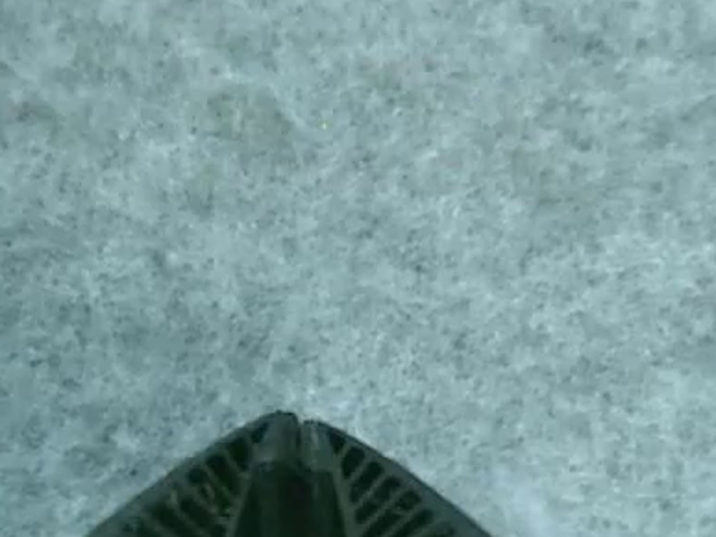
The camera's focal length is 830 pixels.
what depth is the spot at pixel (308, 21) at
Its depth is about 5.7 inches.
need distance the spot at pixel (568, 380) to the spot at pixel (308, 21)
Around 3.0 inches.
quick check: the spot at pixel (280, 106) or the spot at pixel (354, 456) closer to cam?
The nearer one is the spot at pixel (354, 456).
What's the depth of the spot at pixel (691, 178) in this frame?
5.6 inches or so.
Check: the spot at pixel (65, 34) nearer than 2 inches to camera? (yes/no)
No
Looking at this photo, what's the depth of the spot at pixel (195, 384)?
I'd estimate 5.3 inches.
